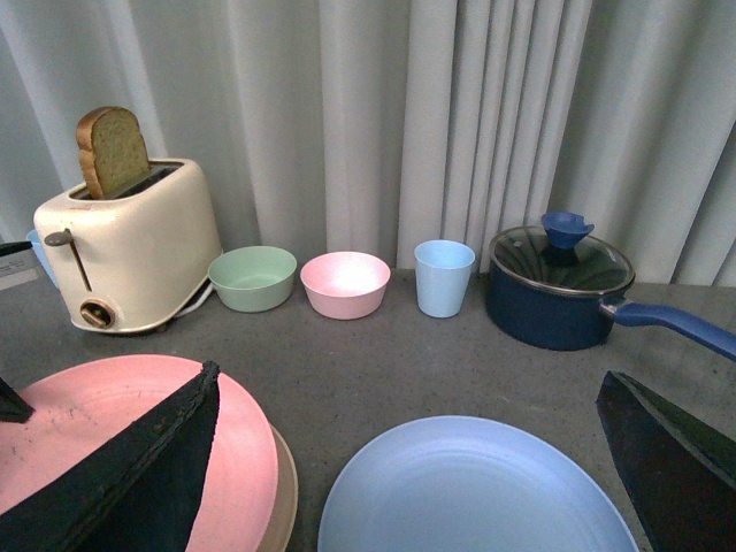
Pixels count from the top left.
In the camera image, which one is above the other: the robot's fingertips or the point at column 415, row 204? the point at column 415, row 204
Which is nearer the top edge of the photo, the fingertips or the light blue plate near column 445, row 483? the fingertips
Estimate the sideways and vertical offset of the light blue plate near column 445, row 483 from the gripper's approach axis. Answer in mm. right by 56 mm, down by 269 mm
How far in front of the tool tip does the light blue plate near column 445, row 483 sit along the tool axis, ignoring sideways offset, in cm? 17 cm
